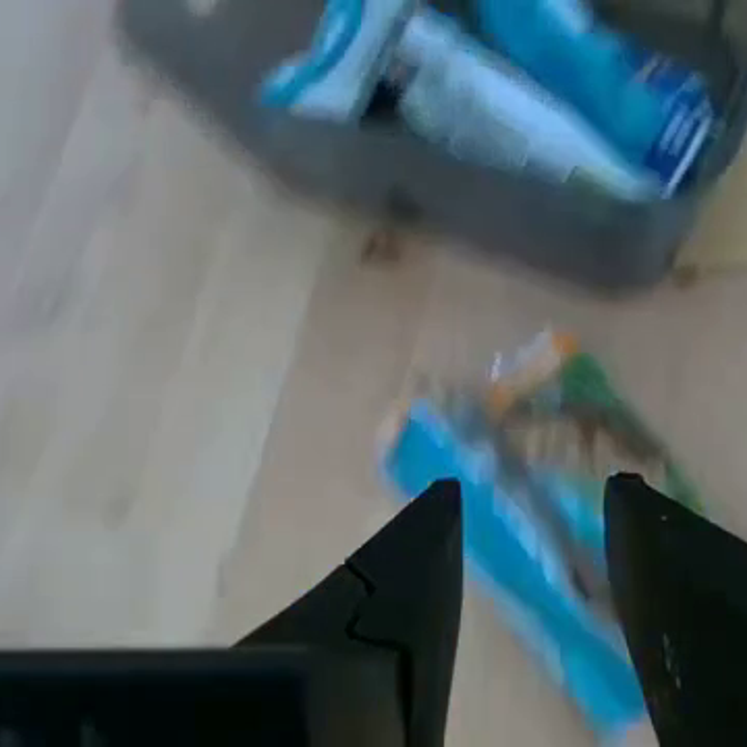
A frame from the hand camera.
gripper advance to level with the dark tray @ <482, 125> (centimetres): 16.9
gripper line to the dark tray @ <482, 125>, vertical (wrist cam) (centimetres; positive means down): -5.9
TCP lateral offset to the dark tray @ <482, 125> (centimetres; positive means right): -0.5
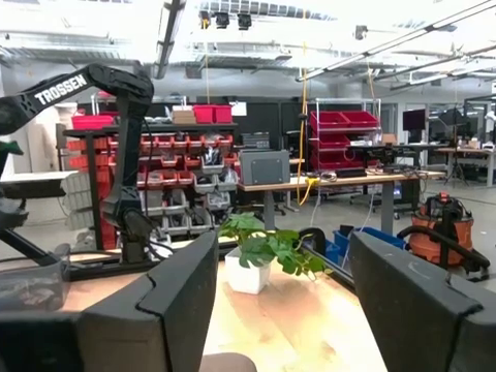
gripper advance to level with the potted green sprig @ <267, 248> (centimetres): 36.4
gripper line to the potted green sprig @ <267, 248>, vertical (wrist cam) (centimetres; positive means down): 21.9
